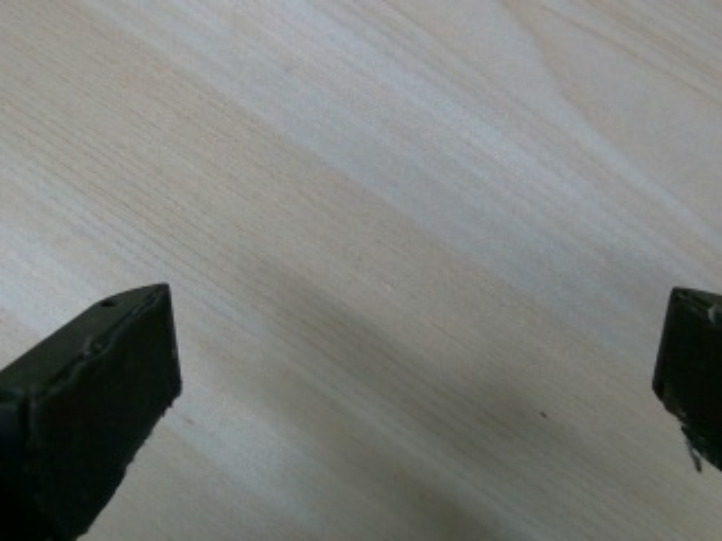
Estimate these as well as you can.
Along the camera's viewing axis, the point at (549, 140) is 13 cm out.
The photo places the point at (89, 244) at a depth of 13 cm.
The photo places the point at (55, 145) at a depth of 14 cm.
